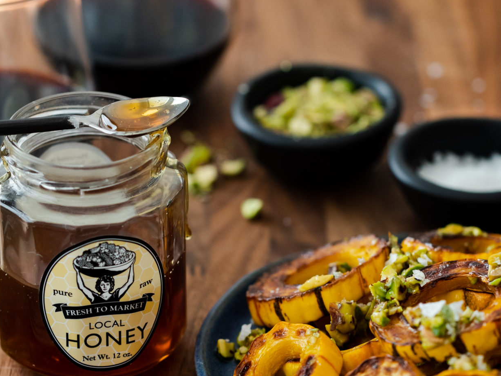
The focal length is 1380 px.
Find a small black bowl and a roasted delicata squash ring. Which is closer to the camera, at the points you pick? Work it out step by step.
Small black bowl: pixel (305, 150), depth ≈ 61.0 cm
Roasted delicata squash ring: pixel (316, 282), depth ≈ 51.5 cm
Comparison: 51.5 < 61.0
Closer to the camera: roasted delicata squash ring
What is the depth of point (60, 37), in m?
0.61
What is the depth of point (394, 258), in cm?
51.3
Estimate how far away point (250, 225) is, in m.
0.62
